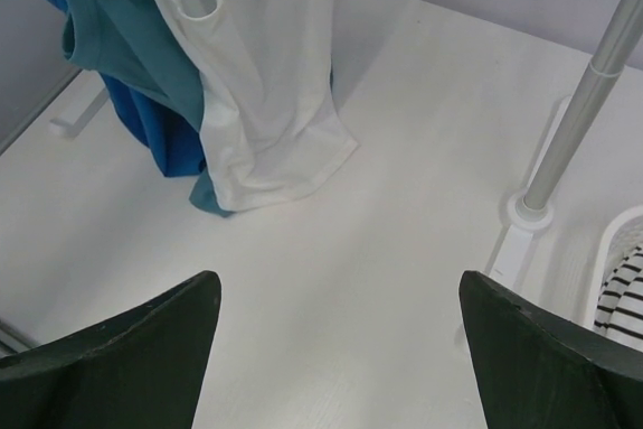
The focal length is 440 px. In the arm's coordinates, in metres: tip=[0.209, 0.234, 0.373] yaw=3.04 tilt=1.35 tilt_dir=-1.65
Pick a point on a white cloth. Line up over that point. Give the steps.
White cloth: at (252, 22)
Going straight down, the gripper lands at: (363, 393)
Gap right in the picture ≈ -0.099 m
Gap up in the picture ≈ 0.310 m
Picture right, in the arm's axes = (cos(yaw), sin(yaw)) = (cos(3.04), sin(3.04)) = (-0.995, 0.101)
Picture up, in the arm's axes = (-sin(yaw), cos(yaw)) = (-0.101, -0.995)
Move = gap right × picture right + gap up × picture up = -0.099 × (-0.995, 0.101) + 0.310 × (-0.101, -0.995) = (0.067, -0.318) m
Goal = tip + move = (0.209, 0.234) + (0.067, -0.318) = (0.276, -0.084) m
Distance to move = √(0.067² + (-0.318)²) = 0.325 m
Already lined up (within 0.02 m)? 0.325 ≥ 0.02, so no
